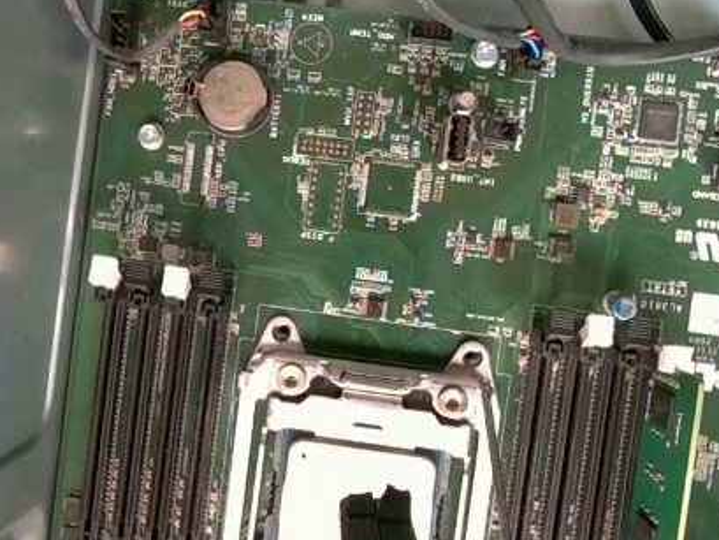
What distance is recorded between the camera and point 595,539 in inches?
8.12

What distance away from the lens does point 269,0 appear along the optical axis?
0.657 ft

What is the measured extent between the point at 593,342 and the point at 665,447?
0.106ft

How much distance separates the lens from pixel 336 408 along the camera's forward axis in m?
0.200

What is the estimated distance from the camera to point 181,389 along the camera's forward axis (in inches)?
8.04

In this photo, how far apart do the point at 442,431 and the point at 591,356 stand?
0.151 feet

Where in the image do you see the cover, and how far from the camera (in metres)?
(359, 393), 0.202 metres

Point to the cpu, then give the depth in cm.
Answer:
(341, 472), 20.1 cm

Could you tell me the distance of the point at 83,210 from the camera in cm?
20.3

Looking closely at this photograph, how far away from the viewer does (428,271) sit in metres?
0.205

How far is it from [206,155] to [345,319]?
2.49 inches

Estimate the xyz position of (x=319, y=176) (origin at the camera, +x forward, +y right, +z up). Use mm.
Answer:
(203, -12, 27)

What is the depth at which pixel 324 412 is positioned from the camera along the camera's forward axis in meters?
0.200

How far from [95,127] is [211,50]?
0.042 meters

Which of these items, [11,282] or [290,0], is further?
[290,0]

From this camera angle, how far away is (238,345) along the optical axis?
8.12 inches

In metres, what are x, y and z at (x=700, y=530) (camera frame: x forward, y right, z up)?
(0.210, 0.098, -0.075)

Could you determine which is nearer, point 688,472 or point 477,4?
point 688,472
